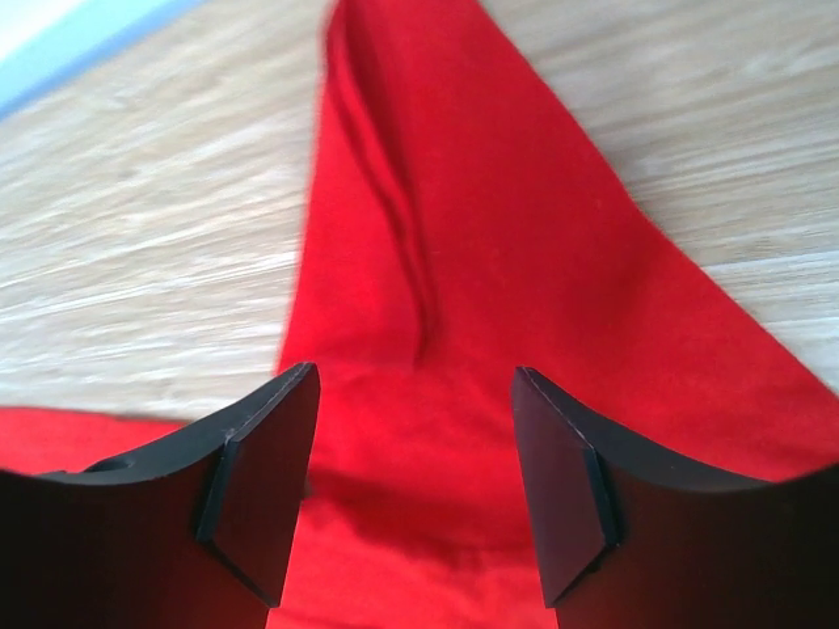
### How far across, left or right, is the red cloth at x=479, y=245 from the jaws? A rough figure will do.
right by 2 centimetres

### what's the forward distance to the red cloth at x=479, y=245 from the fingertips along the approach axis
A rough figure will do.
5 centimetres

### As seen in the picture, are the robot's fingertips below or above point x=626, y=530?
above

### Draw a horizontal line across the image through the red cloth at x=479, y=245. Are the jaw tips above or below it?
below

